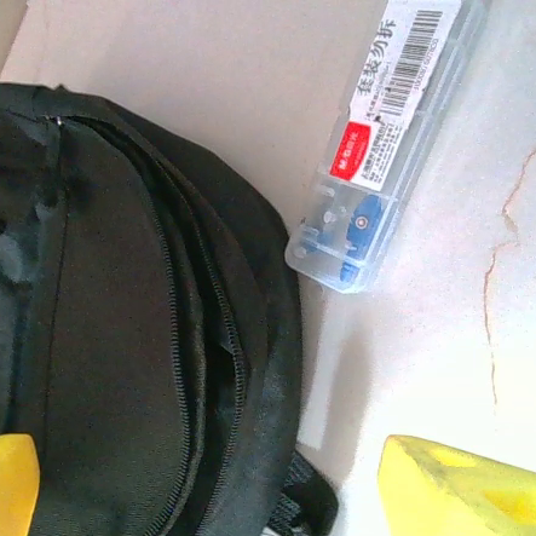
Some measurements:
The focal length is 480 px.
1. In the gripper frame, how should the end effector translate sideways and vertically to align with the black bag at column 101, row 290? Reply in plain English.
Move 0.060 meters to the left and 0.048 meters down.
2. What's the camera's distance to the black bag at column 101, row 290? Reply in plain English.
That's 0.266 meters.
